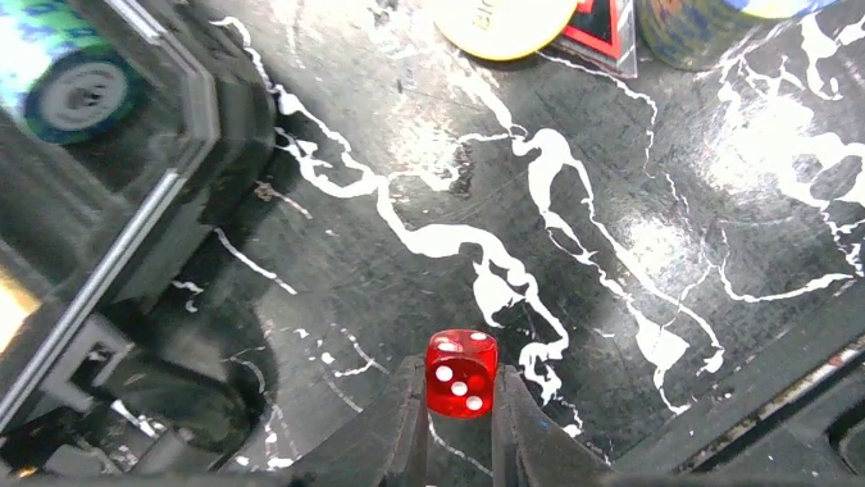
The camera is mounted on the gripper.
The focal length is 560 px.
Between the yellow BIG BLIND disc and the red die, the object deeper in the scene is the yellow BIG BLIND disc.
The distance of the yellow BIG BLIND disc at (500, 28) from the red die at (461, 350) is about 9.8 centimeters.
